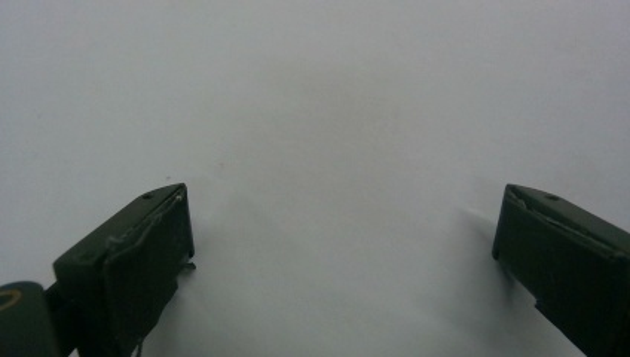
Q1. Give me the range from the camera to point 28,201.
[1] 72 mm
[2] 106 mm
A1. 2

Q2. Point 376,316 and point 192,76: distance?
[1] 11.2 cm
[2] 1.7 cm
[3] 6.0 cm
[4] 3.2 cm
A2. 1

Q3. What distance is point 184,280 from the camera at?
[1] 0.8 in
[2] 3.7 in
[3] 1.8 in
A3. 2

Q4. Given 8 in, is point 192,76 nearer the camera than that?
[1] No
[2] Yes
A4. 2

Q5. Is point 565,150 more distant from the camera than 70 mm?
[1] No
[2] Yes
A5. 2

